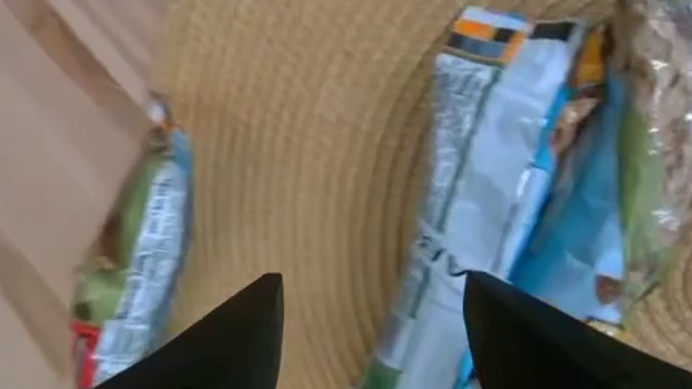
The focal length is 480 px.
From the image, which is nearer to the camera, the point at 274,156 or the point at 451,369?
the point at 451,369

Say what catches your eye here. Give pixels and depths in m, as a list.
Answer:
- red-and-green bar (130,266): 0.154 m

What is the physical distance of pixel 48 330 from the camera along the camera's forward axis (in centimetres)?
21.4

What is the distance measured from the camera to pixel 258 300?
8.7 centimetres

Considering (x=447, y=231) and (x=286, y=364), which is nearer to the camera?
(x=447, y=231)

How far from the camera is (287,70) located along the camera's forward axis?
0.511 ft

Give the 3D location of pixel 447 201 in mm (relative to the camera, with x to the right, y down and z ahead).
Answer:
(25, 2, 122)

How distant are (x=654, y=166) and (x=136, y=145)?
165 millimetres

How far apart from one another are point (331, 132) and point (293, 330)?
72 millimetres

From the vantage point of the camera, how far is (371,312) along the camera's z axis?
0.160m

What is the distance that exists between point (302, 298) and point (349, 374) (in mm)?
32

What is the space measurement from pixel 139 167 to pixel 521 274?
115 mm

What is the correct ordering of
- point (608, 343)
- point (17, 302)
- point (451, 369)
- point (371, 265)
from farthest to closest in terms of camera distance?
point (17, 302) > point (371, 265) > point (451, 369) > point (608, 343)

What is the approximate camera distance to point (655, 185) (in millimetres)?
112

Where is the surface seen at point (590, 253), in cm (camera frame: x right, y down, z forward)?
(5.6, 1.4, 11.2)

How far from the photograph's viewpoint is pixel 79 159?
0.190 metres

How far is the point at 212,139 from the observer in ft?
0.555

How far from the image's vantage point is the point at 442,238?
0.123m
